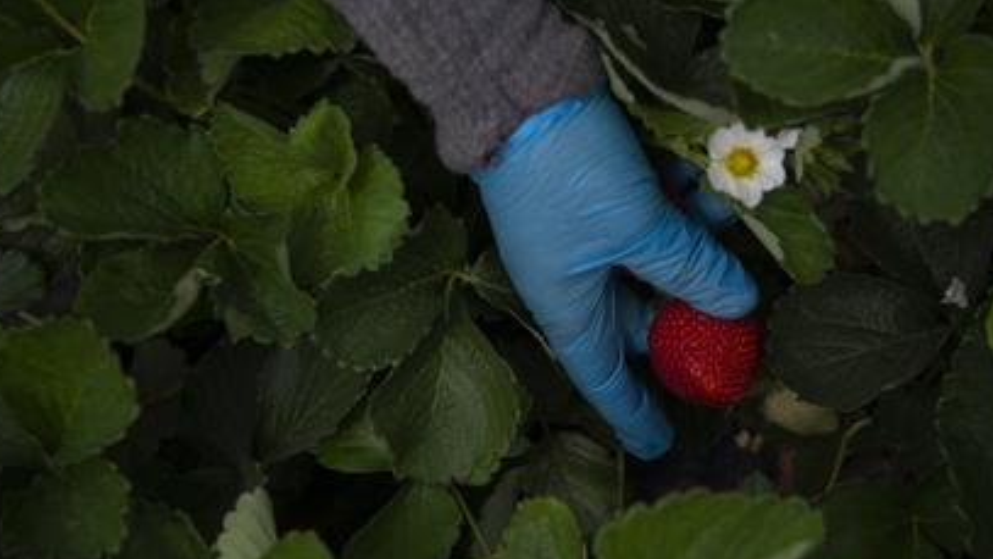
Input: Depth to the red strawberry located at (703, 355), please. Give it in centimeters. No need to be exact.
Output: around 101 centimeters
Input: what depth is the blue latex glove located at (586, 242) at
Give it in centimeters. No need to be exact.
Output: around 96 centimeters
Input: camera to the spot at (516, 37) distance pls
Give it in centimeters. No need to be exact.
Output: around 92 centimeters
